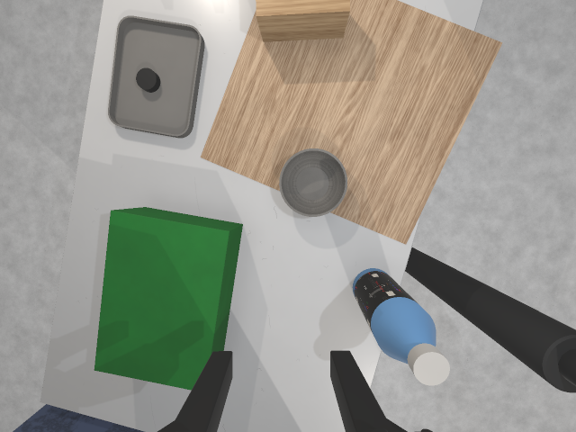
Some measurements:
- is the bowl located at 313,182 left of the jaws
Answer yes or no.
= No
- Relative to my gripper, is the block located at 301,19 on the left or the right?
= right
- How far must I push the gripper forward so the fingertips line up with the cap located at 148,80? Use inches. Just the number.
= 11.1
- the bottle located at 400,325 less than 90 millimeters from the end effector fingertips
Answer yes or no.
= No
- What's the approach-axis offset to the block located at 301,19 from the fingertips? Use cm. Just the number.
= 22.8
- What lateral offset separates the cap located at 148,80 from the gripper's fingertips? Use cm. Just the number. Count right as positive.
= -19.7
